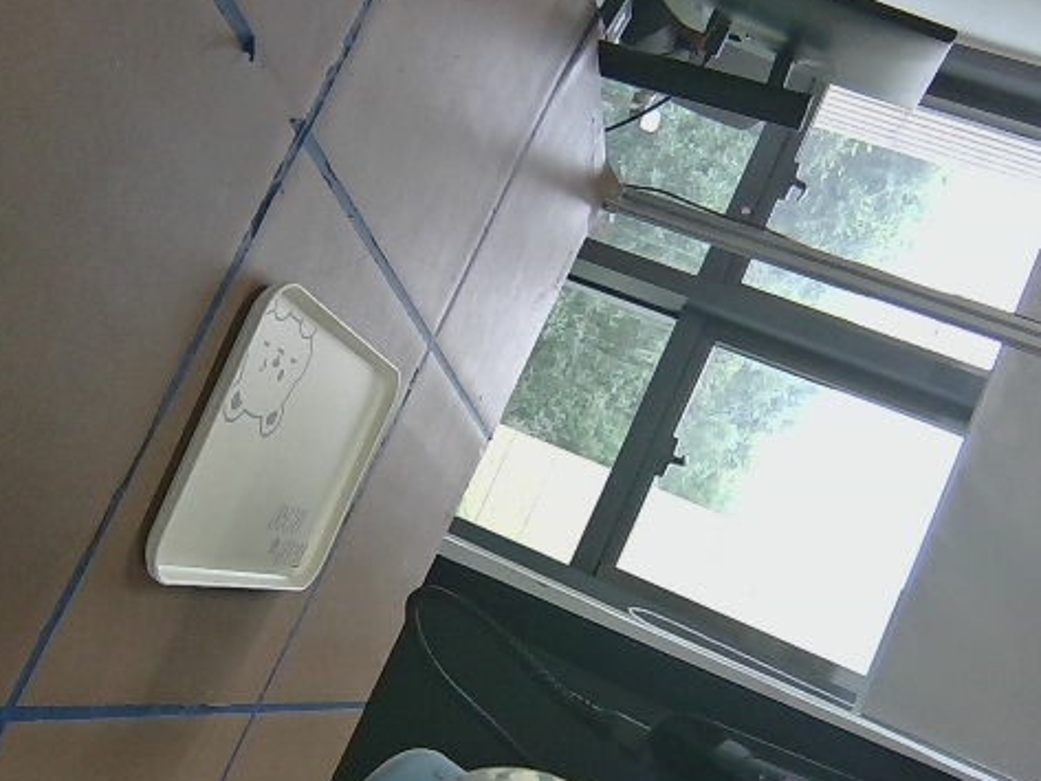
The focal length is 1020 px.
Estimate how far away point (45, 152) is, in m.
0.451
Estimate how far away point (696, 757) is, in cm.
35.9
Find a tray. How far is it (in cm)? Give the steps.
Position in the image: (302, 399)
Edge pixels: (219, 587), (339, 320)
Span in pixels = sqrt((339 - 219)**2 + (587 - 320)**2) = 293 px
True span ~ 22.3 cm
Distance from the camera = focal length * true span / span in pixels = 1020 * 22.3 / 293 = 77.6 cm
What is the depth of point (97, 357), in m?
0.543
